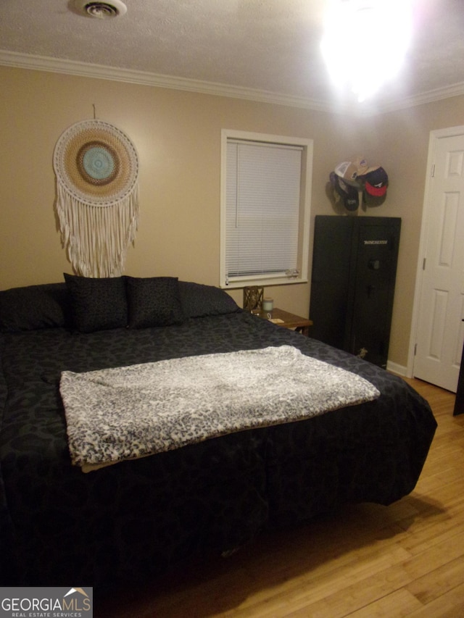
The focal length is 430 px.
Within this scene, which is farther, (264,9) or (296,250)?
(296,250)

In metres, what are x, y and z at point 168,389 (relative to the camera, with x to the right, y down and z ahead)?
(-0.26, 0.33, 1.74)

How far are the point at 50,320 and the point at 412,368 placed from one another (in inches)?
118

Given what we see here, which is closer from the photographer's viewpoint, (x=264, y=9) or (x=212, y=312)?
(x=264, y=9)

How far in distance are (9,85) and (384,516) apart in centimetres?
330

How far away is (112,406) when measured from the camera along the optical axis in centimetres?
158

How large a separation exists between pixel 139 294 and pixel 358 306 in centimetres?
193

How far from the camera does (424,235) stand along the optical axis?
358 centimetres

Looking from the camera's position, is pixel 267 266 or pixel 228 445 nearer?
pixel 228 445

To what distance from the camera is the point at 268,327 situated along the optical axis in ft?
9.29

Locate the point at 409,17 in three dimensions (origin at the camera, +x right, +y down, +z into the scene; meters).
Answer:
(0.85, -1.39, 2.04)

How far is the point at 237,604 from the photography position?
1.55 meters

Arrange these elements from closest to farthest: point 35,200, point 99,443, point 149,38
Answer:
1. point 99,443
2. point 149,38
3. point 35,200

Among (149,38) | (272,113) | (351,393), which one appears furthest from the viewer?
(272,113)

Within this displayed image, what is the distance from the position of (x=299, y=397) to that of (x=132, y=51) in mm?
2312

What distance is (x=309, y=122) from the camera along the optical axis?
3.73 meters

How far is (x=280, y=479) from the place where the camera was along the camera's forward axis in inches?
66.2

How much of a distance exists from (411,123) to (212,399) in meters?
3.14

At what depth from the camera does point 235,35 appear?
2.33 meters

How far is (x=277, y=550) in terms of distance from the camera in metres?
1.81

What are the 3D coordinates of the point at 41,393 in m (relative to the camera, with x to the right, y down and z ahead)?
(-0.77, 0.34, 1.74)

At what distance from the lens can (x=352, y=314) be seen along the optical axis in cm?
370

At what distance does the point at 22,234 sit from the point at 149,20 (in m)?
1.58
